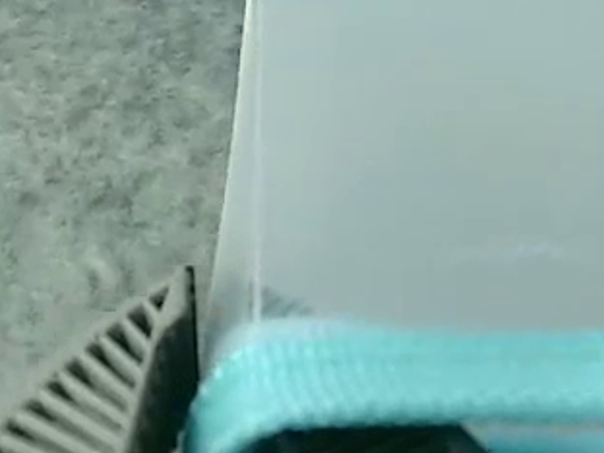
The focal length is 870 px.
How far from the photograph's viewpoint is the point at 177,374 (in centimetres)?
11.8

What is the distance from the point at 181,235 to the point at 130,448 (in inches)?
5.29

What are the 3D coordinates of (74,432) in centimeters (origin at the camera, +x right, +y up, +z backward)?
(-2.5, -2.3, -9.8)

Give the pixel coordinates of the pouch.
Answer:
(517, 95)

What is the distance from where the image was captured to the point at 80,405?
0.337 ft

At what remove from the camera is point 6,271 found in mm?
222

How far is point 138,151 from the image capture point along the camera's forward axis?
23.8cm

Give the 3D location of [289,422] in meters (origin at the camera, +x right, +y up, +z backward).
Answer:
(-0.001, -0.022, -0.098)

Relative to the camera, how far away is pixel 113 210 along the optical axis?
0.23 meters

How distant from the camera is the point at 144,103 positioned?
0.799ft

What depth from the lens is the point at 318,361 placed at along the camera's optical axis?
102 millimetres

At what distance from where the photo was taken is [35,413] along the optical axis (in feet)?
0.34

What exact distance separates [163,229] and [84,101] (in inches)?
1.80

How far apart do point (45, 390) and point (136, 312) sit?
21mm
